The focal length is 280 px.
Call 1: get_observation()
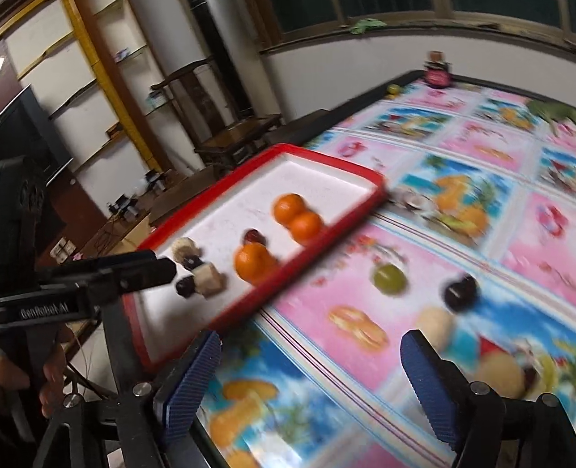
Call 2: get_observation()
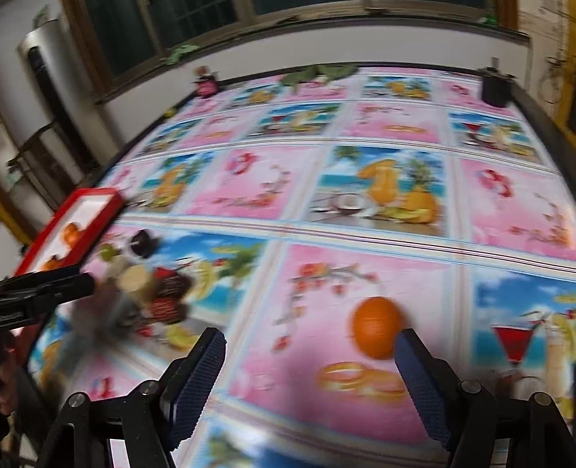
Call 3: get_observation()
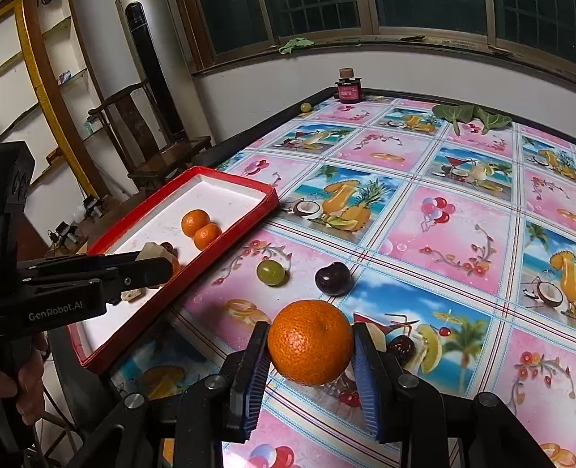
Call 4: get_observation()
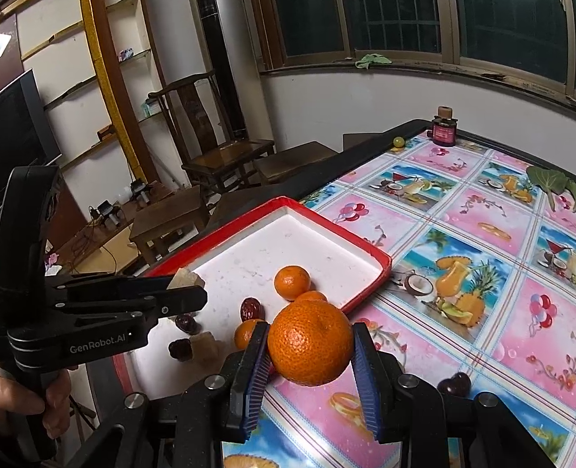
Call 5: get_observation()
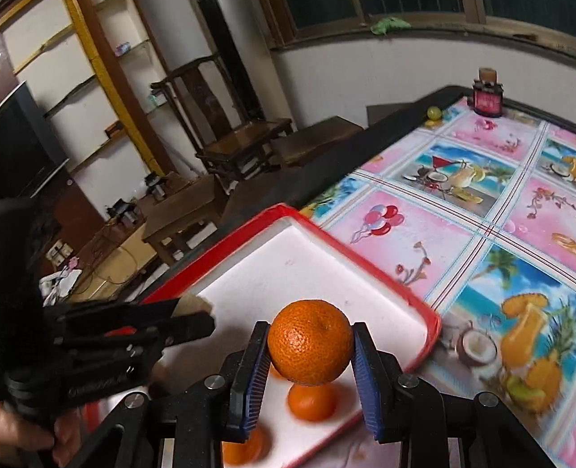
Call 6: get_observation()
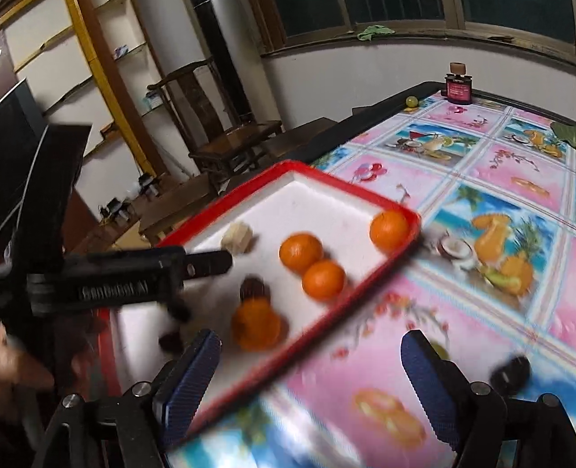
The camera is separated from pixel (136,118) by 1.574 m.
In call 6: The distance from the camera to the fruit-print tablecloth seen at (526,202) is 0.218 m.
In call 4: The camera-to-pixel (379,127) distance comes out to 1.484 m.
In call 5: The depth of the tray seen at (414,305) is 0.170 m.
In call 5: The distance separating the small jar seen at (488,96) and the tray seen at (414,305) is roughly 0.427 m.
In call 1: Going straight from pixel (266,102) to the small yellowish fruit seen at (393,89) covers 1.626 m.
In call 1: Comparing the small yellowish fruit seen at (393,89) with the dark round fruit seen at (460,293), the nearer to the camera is the dark round fruit.
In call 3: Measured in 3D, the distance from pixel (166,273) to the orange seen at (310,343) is 0.138 m.
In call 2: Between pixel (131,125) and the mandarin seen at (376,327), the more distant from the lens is pixel (131,125).
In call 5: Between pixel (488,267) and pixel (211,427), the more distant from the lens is pixel (488,267).
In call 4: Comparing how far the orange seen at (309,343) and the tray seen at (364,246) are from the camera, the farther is the tray.
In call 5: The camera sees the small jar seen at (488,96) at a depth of 0.342 m.
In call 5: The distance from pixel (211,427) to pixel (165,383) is 0.200 m.
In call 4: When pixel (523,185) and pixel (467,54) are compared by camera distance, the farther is pixel (467,54).
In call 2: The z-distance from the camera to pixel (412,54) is 0.985 m.
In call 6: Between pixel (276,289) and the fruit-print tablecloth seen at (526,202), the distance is 0.285 m.
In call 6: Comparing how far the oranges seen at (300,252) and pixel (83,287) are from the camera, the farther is the oranges seen at (300,252).
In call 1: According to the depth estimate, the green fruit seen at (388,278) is 0.201 m from the camera.
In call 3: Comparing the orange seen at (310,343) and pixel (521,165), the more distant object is pixel (521,165).
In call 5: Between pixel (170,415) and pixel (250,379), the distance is 0.027 m.
